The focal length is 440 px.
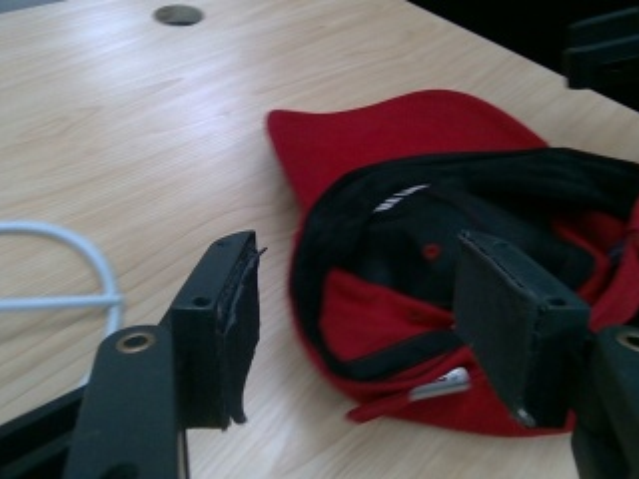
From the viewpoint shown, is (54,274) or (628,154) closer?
(54,274)

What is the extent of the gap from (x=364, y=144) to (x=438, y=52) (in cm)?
19.6

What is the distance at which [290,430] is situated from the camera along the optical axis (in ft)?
0.64

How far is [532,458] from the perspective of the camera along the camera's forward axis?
7.78 inches

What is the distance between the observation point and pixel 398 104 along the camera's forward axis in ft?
1.14

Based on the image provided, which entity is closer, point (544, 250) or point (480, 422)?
point (480, 422)

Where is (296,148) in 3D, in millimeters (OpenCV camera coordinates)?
(-15, -59, 282)

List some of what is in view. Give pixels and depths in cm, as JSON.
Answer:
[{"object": "cap", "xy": [408, 128], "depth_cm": 32.9}]

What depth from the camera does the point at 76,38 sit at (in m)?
0.39

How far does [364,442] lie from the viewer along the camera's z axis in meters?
0.19

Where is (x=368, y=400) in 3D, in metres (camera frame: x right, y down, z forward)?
(0.022, 0.072, 0.194)

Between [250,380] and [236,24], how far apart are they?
1.206 feet

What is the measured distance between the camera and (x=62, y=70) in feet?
1.15

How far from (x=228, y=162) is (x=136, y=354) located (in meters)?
0.25

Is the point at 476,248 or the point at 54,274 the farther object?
the point at 54,274

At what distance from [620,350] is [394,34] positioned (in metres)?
0.46

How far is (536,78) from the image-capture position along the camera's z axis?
42.9 centimetres

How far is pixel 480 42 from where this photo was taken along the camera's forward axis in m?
0.47
